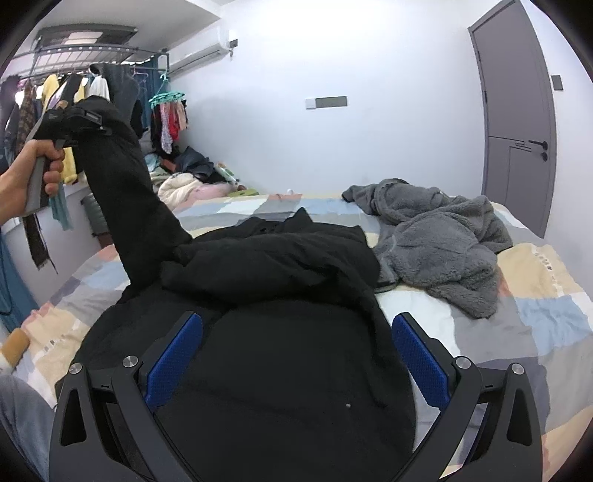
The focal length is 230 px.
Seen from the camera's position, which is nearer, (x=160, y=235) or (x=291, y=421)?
(x=291, y=421)

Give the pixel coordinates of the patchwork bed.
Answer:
(548,311)

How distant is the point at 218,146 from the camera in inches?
73.40

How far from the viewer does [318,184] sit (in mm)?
1837

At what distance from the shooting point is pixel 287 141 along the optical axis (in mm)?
1728

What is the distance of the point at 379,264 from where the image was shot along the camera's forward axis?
14.35 inches

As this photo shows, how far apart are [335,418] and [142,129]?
2.321 meters

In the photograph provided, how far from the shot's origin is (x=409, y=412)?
0.540 ft

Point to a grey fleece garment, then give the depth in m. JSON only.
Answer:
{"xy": [444, 237], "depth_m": 0.379}

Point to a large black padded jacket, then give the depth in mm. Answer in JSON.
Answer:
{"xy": [281, 296], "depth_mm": 340}

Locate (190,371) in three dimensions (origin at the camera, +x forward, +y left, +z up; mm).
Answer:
(217, 122, -144)

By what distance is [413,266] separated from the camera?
0.386m

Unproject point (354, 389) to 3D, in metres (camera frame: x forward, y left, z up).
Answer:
(0.203, -0.064, -0.151)

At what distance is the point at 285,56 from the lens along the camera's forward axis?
1.367 meters

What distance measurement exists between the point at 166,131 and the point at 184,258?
1.635 metres

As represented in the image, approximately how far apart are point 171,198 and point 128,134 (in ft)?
4.988

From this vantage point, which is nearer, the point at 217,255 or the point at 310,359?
the point at 310,359

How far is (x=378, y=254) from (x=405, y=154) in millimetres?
1492

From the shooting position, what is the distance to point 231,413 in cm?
17.3

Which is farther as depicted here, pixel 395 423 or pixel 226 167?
pixel 226 167

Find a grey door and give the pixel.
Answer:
[515,111]
